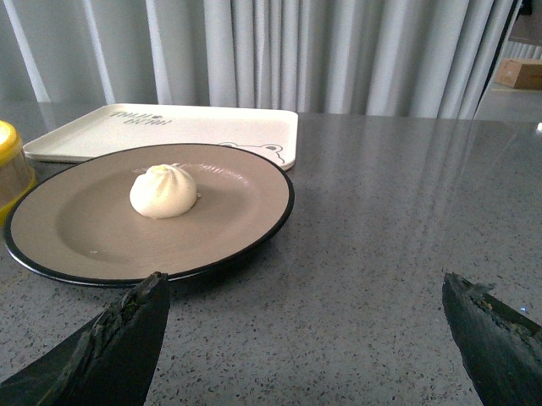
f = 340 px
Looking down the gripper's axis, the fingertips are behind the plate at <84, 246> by 5.2 in.
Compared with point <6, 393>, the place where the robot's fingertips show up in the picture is higher.
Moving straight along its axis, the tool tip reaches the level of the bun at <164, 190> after 7.0 in.
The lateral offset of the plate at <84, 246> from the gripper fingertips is 6.0 in to the left.
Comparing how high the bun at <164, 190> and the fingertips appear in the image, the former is higher.
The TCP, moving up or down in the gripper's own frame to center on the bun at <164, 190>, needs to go 2.4 in down.
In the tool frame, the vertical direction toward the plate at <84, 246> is down.
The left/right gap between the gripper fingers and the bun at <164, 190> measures 3.9 in to the left.
